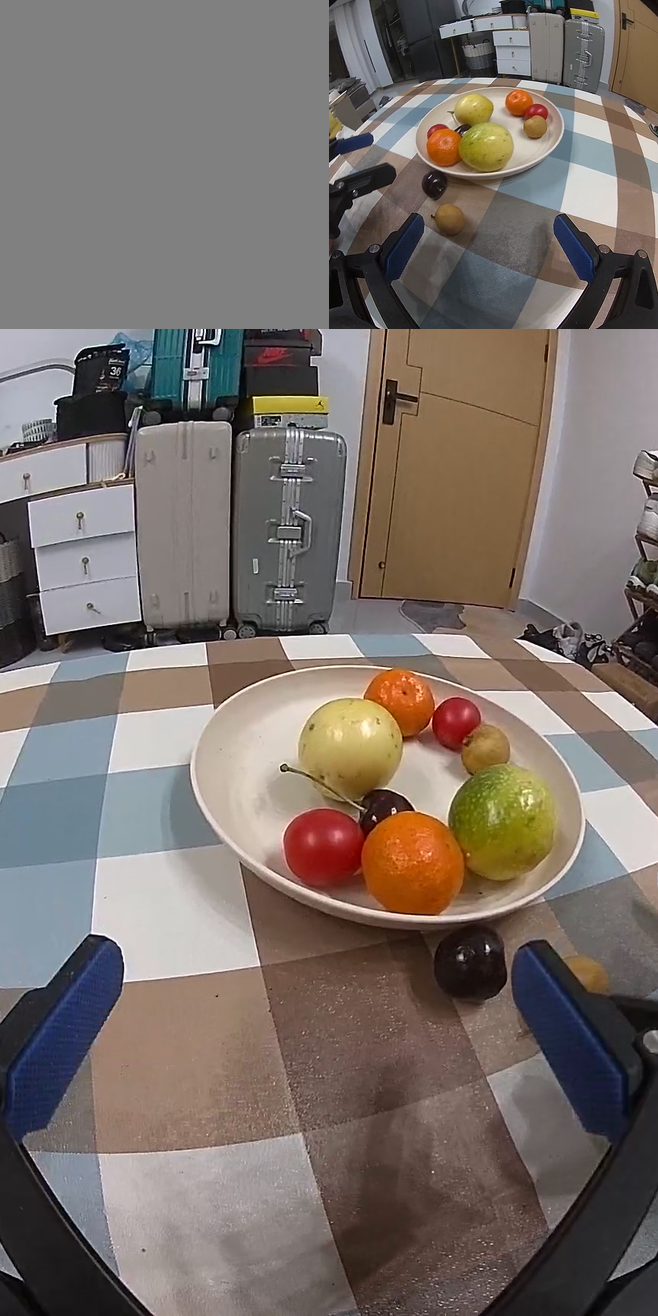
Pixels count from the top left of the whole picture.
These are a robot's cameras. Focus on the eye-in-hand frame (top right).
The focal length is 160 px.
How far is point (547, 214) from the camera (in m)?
0.150
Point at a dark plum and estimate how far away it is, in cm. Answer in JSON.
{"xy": [434, 184], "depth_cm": 16.6}
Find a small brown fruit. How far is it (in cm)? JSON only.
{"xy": [450, 219], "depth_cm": 13.7}
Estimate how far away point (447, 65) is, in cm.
176.5
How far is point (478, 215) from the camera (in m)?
0.160
